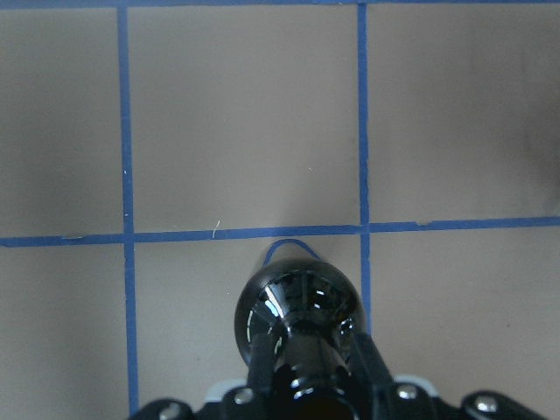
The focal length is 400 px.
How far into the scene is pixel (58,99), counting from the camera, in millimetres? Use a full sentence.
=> The camera is separated from pixel (58,99) by 406 millimetres.
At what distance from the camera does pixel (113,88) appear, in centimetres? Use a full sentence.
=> The camera sees pixel (113,88) at a depth of 40.8 centimetres.
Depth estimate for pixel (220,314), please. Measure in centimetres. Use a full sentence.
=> From where the picture was taken, pixel (220,314) is about 41.5 centimetres away.
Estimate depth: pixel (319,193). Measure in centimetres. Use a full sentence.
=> The z-distance from the camera to pixel (319,193) is 41.8 centimetres.
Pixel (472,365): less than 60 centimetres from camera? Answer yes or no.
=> yes
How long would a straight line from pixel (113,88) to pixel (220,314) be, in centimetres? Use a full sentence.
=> The estimated distance from pixel (220,314) to pixel (113,88) is 25.4 centimetres.
